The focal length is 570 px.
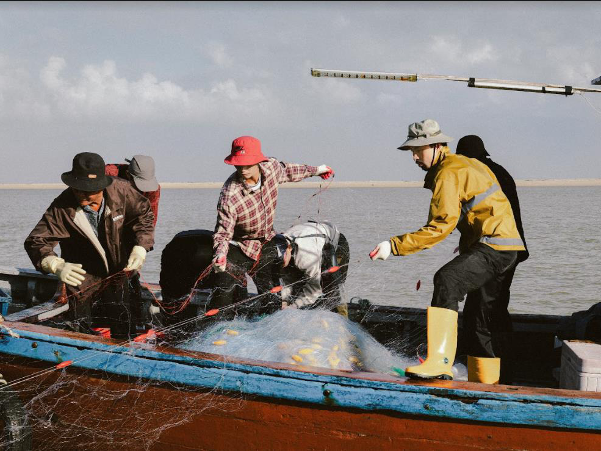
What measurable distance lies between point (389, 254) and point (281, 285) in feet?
6.80

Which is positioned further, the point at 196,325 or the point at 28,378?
the point at 196,325

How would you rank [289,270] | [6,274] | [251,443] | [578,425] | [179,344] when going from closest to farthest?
1. [578,425]
2. [251,443]
3. [179,344]
4. [289,270]
5. [6,274]

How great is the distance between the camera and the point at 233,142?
4.80 m

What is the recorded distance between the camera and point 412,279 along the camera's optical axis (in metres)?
10.9

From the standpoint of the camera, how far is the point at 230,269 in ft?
16.2

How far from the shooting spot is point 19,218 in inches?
1399

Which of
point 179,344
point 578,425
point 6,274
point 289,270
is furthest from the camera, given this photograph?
point 6,274

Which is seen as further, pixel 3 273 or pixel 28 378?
pixel 3 273

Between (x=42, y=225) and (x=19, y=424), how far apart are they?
58.0 inches

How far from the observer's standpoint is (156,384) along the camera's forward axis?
385 cm

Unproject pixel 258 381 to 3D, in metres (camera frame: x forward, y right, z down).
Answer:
(3.57, -0.26, 0.97)

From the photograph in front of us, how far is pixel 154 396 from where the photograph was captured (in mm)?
3900

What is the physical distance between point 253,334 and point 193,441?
0.85 m

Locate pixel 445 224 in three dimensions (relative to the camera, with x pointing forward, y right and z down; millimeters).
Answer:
(3518, 896, -4)

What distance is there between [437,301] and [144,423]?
220 cm

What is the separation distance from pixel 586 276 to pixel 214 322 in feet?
40.9

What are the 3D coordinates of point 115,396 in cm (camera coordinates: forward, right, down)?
(401, -129, 119)

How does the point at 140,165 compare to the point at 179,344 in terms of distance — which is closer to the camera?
the point at 179,344

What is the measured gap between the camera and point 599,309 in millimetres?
4598

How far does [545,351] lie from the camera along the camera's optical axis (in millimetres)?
5148

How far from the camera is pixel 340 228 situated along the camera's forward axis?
18.7 m

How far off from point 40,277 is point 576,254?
52.8 ft
